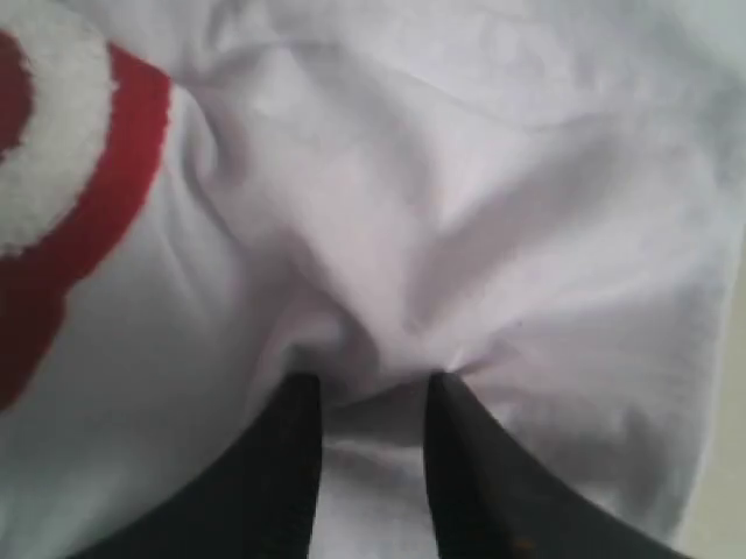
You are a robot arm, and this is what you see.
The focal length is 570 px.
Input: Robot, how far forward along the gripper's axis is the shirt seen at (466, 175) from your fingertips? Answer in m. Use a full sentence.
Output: For the fingertips to be even with the shirt seen at (466, 175), the arm must advance 0.024m.
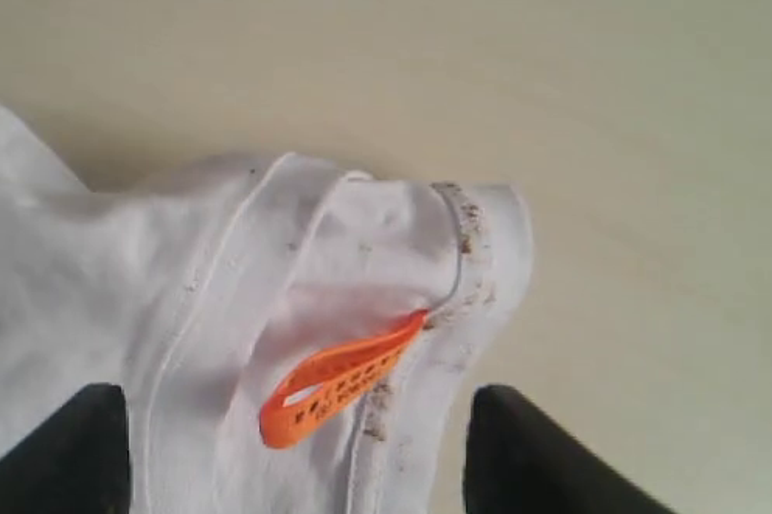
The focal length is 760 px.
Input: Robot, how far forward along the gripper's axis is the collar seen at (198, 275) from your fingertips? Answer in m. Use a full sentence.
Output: For the fingertips to be even with the collar seen at (198, 275), the arm must advance 0.063m.
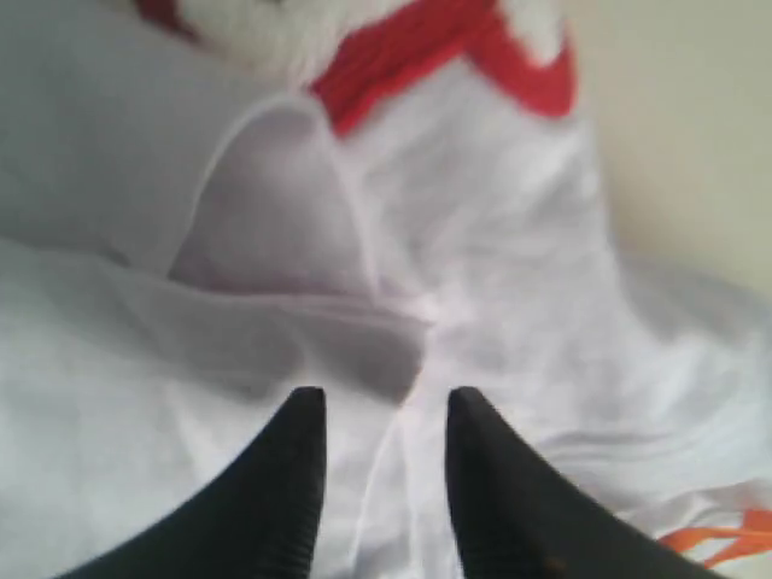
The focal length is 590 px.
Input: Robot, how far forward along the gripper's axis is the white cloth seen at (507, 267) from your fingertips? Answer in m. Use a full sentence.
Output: For the fingertips to be even with the white cloth seen at (507, 267), the arm must advance 0.014m.
